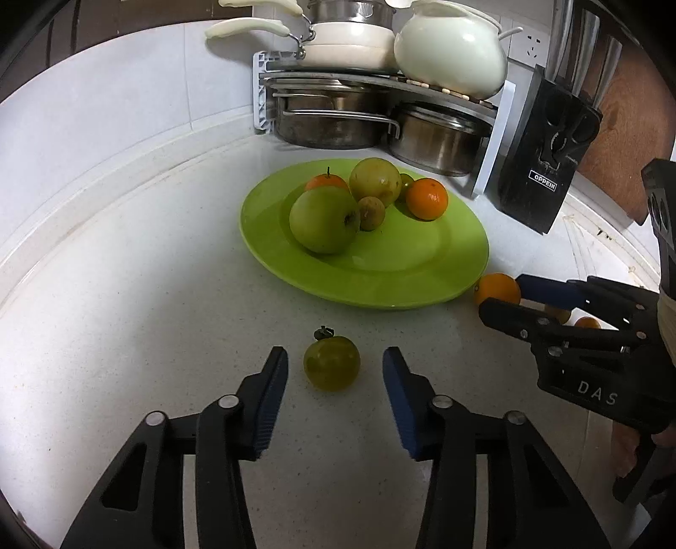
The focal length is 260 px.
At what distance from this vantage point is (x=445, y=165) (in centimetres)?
33.2

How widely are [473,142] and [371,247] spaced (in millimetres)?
268

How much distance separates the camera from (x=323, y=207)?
16.3cm

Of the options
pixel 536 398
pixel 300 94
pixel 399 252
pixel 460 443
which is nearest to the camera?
pixel 460 443

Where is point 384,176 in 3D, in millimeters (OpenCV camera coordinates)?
(44, -97, 212)

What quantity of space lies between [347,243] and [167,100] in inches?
14.53

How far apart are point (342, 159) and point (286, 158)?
3.91 inches

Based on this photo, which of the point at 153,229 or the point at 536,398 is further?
the point at 153,229

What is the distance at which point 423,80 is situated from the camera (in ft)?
0.770

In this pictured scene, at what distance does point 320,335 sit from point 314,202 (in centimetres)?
8.7

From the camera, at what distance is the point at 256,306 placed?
0.165 meters

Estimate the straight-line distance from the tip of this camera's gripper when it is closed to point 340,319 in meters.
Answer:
0.036

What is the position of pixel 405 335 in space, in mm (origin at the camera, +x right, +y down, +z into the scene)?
(44, 31, 158)

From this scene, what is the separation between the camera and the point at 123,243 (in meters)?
0.200

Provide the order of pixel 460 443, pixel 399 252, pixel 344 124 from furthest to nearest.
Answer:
pixel 344 124, pixel 399 252, pixel 460 443

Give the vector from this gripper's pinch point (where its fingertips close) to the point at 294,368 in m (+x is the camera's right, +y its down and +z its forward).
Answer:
(-0.023, 0.011, 0.008)

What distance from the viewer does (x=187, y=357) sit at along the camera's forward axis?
0.443 ft

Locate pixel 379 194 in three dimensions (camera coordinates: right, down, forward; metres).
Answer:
(0.039, -0.080, 0.215)

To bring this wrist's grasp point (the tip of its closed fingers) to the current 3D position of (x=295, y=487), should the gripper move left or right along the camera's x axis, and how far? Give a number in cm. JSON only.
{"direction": "left", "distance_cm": 1.9}

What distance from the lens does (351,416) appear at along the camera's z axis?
123 mm

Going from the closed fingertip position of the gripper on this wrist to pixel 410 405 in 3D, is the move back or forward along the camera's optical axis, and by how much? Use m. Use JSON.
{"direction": "back", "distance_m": 0.056}

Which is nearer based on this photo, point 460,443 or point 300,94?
point 460,443

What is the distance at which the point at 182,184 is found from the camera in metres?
0.281

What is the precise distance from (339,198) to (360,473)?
0.165 meters

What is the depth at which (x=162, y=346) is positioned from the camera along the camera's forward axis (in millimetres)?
137

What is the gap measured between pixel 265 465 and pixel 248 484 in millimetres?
14
